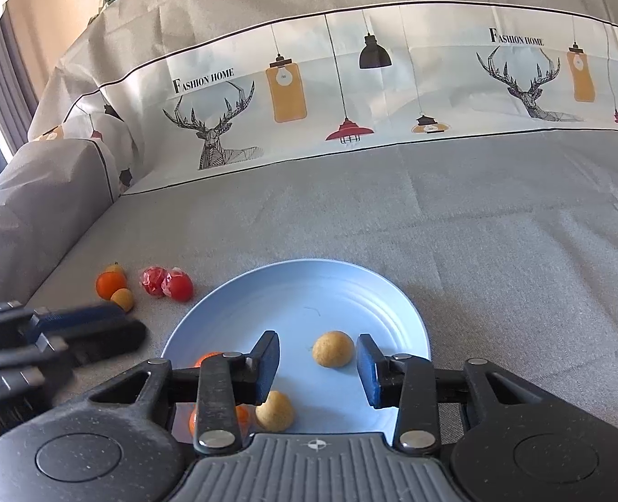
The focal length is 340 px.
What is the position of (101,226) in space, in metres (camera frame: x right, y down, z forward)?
(-0.343, -0.044, 0.488)

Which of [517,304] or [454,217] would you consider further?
[454,217]

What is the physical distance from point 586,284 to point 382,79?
1.541ft

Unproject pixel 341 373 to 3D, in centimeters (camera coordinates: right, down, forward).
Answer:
(2.3, 8.7, 22.9)

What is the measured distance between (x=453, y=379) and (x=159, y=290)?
31.5cm

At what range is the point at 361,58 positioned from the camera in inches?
20.72

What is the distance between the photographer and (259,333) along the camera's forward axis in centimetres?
27.3

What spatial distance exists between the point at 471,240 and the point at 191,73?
571 millimetres

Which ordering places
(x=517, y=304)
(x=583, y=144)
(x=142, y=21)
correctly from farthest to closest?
(x=142, y=21) → (x=583, y=144) → (x=517, y=304)

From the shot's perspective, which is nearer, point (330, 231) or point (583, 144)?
point (330, 231)

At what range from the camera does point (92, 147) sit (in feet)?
1.53

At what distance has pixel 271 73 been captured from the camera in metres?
0.56

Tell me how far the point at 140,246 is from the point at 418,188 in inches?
14.49

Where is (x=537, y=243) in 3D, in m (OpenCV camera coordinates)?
(0.222, -0.009, 0.278)

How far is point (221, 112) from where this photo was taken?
59.9 centimetres

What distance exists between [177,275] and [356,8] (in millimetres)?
527

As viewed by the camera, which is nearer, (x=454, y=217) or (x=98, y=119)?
(x=454, y=217)

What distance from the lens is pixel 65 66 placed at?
0.55 m

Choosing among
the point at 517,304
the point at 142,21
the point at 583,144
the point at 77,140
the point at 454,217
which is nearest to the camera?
the point at 517,304

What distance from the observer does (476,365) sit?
8.5cm

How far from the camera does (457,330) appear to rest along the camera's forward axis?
23.4 cm

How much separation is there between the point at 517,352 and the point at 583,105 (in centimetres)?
61.5

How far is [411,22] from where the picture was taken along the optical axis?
19.14 inches
